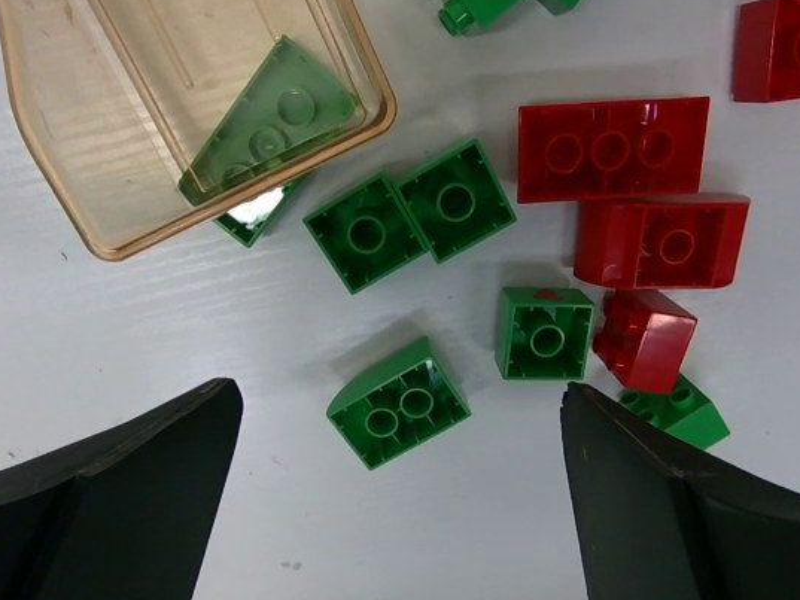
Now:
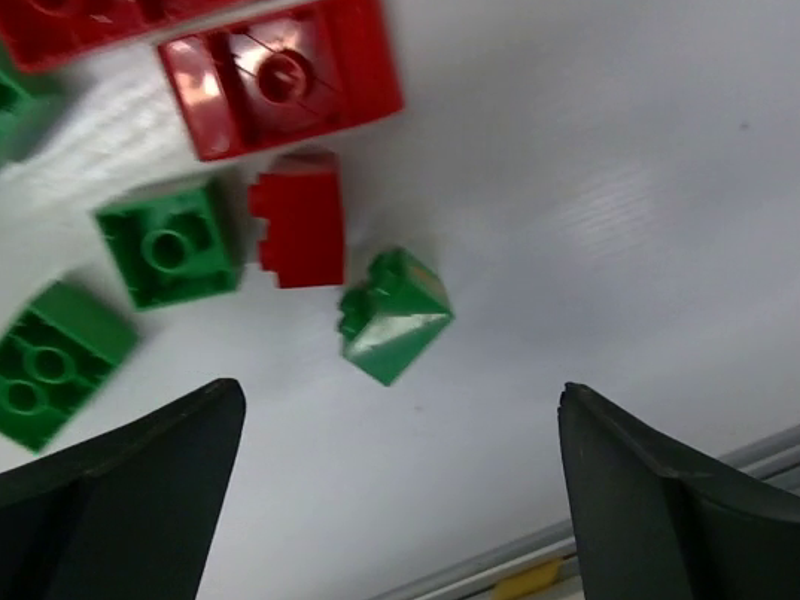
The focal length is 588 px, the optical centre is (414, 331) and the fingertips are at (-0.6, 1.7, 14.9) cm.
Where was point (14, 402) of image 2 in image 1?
[370, 424]
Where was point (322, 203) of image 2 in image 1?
[681, 337]
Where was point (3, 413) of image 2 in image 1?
[362, 431]
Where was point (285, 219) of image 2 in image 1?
[651, 342]
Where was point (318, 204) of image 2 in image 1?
[677, 337]
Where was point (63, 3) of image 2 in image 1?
[565, 167]
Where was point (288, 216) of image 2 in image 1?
[654, 340]
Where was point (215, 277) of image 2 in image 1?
[570, 366]
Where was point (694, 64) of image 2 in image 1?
out of view
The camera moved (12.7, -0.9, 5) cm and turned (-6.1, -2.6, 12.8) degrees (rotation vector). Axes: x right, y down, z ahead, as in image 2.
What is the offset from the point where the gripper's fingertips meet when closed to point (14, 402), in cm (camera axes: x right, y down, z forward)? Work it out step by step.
Same point in image 1: (370, 424)
Lens distortion: small
Corrected for the turn = (370, 424) rotated by (6.1, 2.6, -12.8) degrees = (411, 365)
Parallax in x = 411 - 14 = 397 px
Pixels from centre = 411 - 414 = -3 px
Depth = (focal length * move right - pixels from centre * move ahead) / parallax = (588 * 12.7 - (-3) * 5) / 397 = (7467.6 - (-15)) / 397 = 7482.6 / 397 = 18.8 cm
Right of the camera ≈ -13.0 cm
Down from the camera ≈ 2.3 cm
From the fingertips = (right, down, depth) - fingertips = (-13.0, 2.3, 18.8) - (-0.6, 1.7, 14.9) = (-12.4, 0.6, 3.9) cm
Between the fingers? no
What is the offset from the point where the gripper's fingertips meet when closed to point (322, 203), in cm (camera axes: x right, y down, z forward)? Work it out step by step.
Same point in image 1: (681, 337)
Lens distortion: small
Corrected for the turn = (681, 337) rotated by (6.1, 2.6, -12.8) degrees = (704, 210)
Parallax in x = 704 - 322 = 382 px
Pixels from centre = 704 - 414 = 290 px
Depth = (focal length * move right - pixels from centre * move ahead) / parallax = (588 * 12.7 - 290 * 5) / 382 = (7467.6 - 1450) / 382 = 6017.6 / 382 = 15.8 cm
Right of the camera = (x - centre x) * depth / focal length = (322 - 414) * 15.8 / 588 = -2.5 cm
Down from the camera = (y - centre y) * depth / focal length = (203 - 331) * 15.8 / 588 = -3.4 cm
From the fingertips = (right, down, depth) - fingertips = (-2.5, -3.4, 15.8) - (-0.6, 1.7, 14.9) = (-1.9, -5.1, 0.9) cm
Between the fingers? no
